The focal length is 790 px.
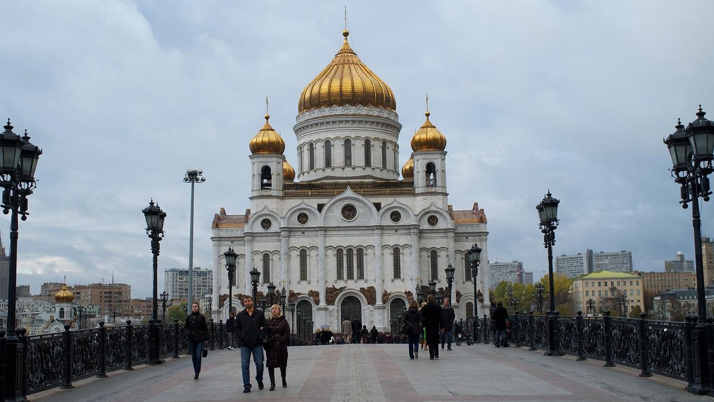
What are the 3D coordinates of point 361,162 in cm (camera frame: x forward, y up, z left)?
(6129, 296, -33)

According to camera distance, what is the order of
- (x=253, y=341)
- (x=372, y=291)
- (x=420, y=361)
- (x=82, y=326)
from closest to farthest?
(x=253, y=341) < (x=420, y=361) < (x=372, y=291) < (x=82, y=326)

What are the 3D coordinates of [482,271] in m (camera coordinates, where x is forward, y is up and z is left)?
(60.68, -5.44, -9.63)

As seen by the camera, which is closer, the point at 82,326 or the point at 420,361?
the point at 420,361

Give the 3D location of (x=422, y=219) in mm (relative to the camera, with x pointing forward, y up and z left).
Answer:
(58029, -1379, -4843)

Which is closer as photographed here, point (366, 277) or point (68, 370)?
point (68, 370)

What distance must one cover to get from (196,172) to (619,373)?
35.4 meters

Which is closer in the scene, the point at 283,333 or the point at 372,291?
the point at 283,333

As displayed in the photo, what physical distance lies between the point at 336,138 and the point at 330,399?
5078 cm

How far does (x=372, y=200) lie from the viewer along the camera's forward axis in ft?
194

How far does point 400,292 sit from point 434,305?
123 ft

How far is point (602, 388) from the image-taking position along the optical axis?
1249cm

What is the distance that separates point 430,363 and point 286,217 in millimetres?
40133

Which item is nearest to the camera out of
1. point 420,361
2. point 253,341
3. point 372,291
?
point 253,341

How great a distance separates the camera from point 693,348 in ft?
39.3

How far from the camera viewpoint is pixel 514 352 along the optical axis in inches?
860

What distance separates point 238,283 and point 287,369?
138 ft

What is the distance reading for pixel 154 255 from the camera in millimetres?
20498

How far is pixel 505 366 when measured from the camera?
54.9 feet

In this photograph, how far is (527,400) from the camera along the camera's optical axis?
11.2m

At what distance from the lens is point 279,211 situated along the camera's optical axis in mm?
58861

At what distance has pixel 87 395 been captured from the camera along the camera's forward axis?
42.3ft

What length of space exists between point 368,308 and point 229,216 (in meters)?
14.0
